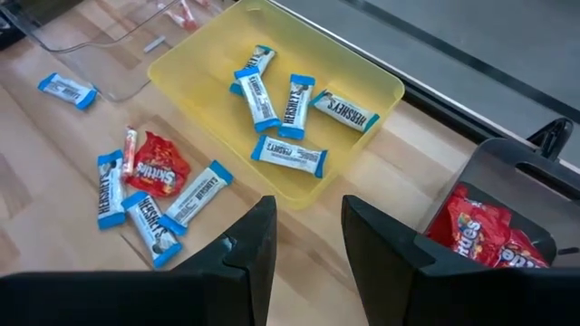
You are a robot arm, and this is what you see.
Query: What's the 3D distance the spot at column 525, row 219 to the dark tray at pixel column 513, row 201? [inches] Number only.
Result: 0.8
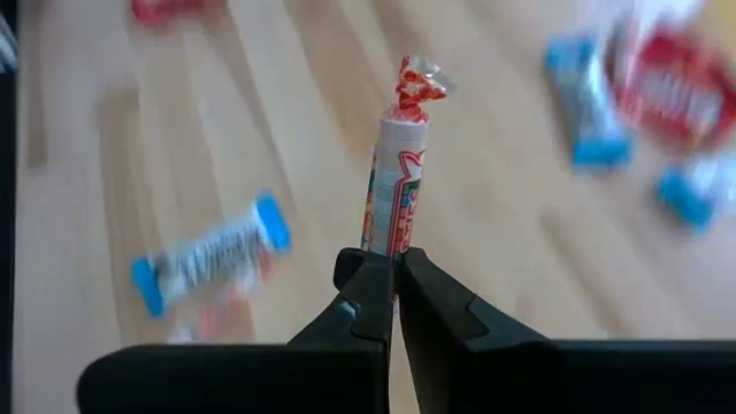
Query: What's the 3D distance the pinkish stick at pixel column 390, row 240 to the spot at column 86, row 120? [inches] Number only.
Result: 11.8
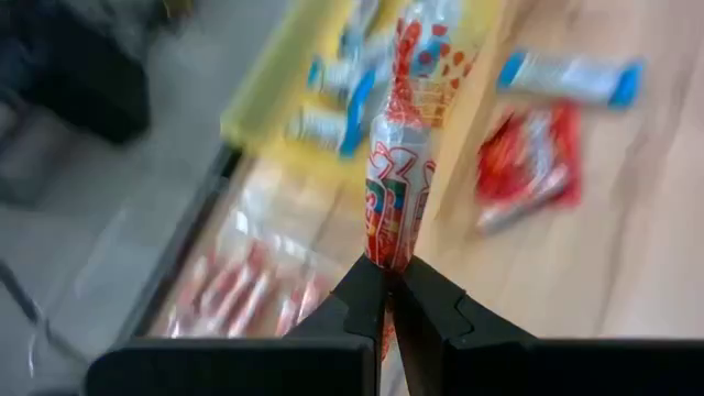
Query: What's the 3D distance the spot at column 198, row 145 to the pinkish stick candy at pixel column 396, row 188? [inches] Number only.
Result: 79.5
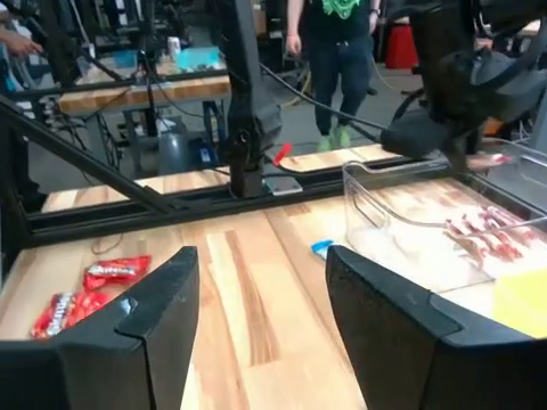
Query: What's the 3D distance the spot at column 489, row 112 to the table at pixel column 251, row 273? [inches] Number only.
Result: 12.4
